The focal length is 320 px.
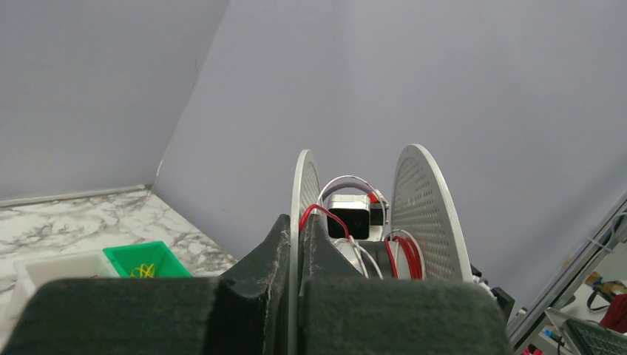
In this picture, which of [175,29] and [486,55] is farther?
[175,29]

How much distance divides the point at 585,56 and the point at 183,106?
984 millimetres

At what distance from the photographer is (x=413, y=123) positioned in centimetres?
74.3

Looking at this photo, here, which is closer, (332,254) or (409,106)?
(332,254)

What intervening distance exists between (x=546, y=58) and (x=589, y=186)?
10.62 inches

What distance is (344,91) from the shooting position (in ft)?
2.601

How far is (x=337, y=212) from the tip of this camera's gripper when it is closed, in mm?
161

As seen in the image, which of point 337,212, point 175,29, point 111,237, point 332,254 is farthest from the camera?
point 175,29

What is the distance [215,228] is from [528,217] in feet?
2.657

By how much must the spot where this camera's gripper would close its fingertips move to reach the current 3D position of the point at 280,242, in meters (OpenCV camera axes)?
(-0.004, 0.001, -0.044)

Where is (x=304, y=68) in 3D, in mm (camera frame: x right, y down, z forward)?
(-31, -290, 823)

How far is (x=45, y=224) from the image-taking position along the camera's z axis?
2.162 ft

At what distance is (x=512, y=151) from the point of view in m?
0.677

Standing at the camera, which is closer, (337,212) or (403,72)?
(337,212)

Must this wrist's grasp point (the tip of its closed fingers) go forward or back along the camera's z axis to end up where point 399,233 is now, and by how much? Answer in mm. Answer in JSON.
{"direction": "forward", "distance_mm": 40}

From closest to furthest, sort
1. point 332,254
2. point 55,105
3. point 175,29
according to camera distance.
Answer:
point 332,254 < point 55,105 < point 175,29

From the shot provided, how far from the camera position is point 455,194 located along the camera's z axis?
72.5cm

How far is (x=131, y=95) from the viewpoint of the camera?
0.786m

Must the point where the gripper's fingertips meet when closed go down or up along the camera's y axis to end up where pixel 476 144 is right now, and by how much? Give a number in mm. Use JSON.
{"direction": "up", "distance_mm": 99}

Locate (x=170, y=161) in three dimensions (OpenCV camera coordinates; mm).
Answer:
(-459, -61, 1003)

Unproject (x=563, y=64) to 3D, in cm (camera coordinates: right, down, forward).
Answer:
(49.1, -23.2, 63.0)

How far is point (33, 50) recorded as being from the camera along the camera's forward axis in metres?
0.572

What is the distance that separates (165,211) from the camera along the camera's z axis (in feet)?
3.040

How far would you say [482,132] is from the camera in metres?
0.694

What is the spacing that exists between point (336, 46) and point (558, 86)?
486 millimetres

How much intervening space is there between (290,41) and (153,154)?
1.731 ft

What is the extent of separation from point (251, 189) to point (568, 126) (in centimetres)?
75.4
